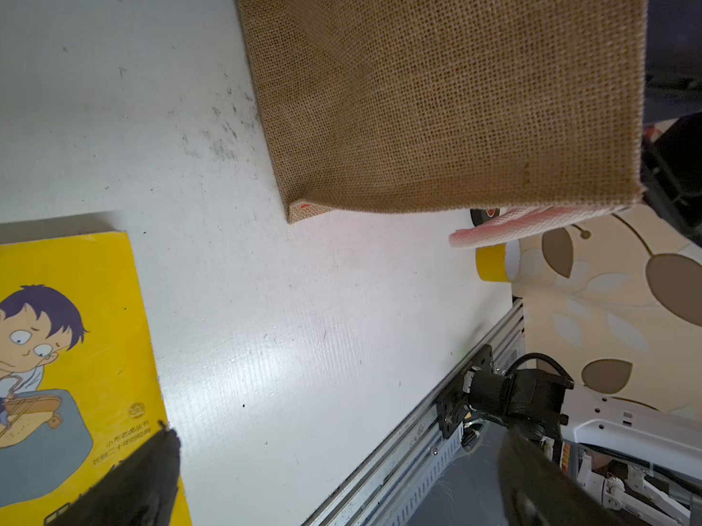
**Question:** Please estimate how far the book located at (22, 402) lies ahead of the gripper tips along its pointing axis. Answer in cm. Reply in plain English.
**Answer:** Approx. 5.8 centimetres.

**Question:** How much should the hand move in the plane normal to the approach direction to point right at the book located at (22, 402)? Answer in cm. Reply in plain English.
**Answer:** Move the gripper 16.7 centimetres left and 4.7 centimetres down.

